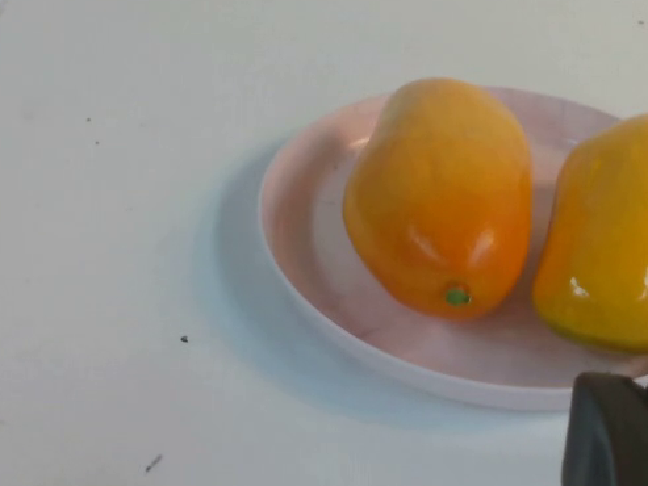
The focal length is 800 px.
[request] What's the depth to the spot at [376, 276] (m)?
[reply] 0.273 metres.
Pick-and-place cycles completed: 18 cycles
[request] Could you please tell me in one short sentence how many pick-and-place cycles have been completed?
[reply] 18 cycles have been completed.
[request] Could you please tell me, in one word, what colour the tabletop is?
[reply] White
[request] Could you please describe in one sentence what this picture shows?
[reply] Two orange-yellow fruits that look like mangoes sit in a pale pink dish on a white surface with a few dark specks, and a dark object pokes in at the lower right corner.
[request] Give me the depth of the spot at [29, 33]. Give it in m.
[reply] 0.459 metres.
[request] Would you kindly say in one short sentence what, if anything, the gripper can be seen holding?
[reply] The gripper can't be seen holding anything.
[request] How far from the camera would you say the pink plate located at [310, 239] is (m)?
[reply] 0.325 metres.
